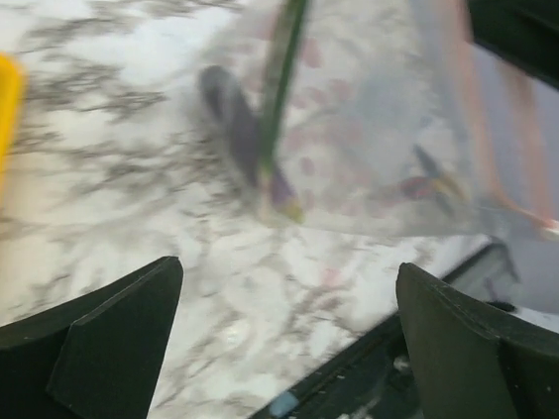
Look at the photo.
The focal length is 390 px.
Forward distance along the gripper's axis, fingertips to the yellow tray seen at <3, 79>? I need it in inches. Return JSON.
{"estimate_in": 8.4}

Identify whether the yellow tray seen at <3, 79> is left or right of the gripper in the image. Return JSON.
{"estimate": "left"}

